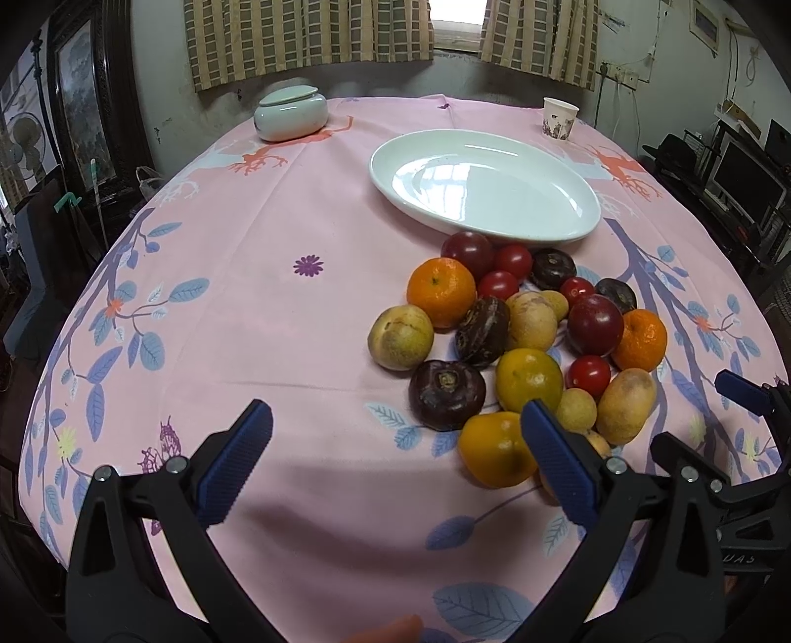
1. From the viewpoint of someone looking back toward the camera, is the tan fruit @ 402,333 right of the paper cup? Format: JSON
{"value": "yes"}
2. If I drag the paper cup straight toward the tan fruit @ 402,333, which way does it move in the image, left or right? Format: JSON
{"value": "left"}
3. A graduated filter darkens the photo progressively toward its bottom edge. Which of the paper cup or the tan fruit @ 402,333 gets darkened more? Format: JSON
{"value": "the tan fruit"}
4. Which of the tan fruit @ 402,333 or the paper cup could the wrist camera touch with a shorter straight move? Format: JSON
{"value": "the tan fruit"}
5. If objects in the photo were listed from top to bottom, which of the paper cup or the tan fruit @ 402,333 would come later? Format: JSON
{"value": "the tan fruit"}
